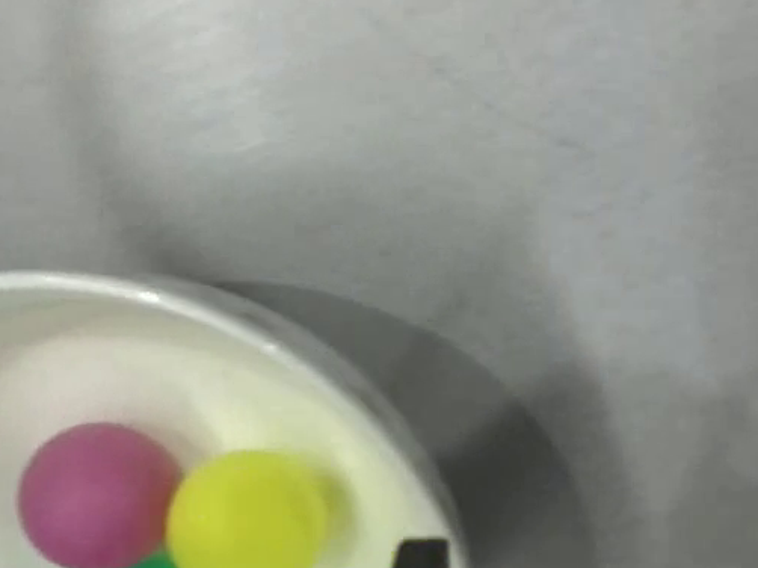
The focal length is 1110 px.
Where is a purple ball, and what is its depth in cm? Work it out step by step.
Pixel: (104, 473)
Opposite edges: (21, 476), (165, 517)
Size in pixels = sqrt((165 - 21)**2 + (517 - 476)**2) = 150 px
Physical size ~ 3.7 cm
Depth = focal length * physical size / size in pixels = 1110 * 3.7 / 150 = 27.4 cm
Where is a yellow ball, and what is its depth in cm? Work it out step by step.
Pixel: (252, 503)
Opposite edges: (168, 516), (325, 536)
Size in pixels = sqrt((325 - 168)**2 + (536 - 516)**2) = 158 px
Physical size ~ 3.9 cm
Depth = focal length * physical size / size in pixels = 1110 * 3.9 / 158 = 27.4 cm
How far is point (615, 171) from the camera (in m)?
0.275
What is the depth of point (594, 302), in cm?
28.8
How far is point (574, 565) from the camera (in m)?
0.318
